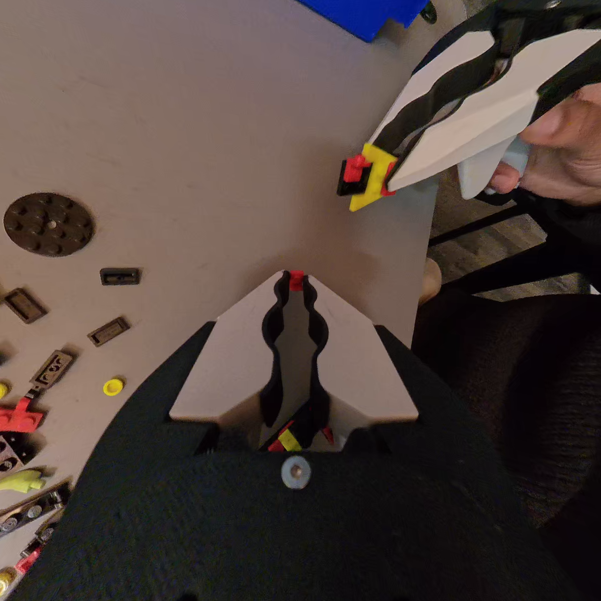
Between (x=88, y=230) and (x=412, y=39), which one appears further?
(x=412, y=39)

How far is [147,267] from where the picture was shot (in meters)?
0.142

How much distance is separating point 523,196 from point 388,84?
6.59 inches

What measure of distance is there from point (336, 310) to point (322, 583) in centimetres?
7.6

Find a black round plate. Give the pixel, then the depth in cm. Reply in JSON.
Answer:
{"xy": [48, 224], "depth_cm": 12.5}

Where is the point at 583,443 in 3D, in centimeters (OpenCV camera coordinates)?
(15.6, 7.8, 13.9)

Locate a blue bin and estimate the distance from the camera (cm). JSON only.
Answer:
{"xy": [357, 9], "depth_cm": 21.0}

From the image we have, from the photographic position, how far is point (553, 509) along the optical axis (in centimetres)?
13.2

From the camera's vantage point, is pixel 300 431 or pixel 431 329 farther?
pixel 431 329

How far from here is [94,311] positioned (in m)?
0.130

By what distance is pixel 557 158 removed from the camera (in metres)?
0.175

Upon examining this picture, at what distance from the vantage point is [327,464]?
0.169ft

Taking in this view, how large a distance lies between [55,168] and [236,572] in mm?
184

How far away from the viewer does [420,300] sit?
0.283 m

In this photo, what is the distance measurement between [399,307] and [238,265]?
139 millimetres

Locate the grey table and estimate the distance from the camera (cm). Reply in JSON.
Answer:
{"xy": [195, 130], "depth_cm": 16.2}

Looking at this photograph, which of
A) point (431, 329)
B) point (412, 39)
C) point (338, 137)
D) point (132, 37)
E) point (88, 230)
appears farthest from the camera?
point (412, 39)

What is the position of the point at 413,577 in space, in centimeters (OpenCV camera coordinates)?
(1.7, 4.2, 3.8)

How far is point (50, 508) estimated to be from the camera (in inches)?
4.41

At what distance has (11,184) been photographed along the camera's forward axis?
0.401ft
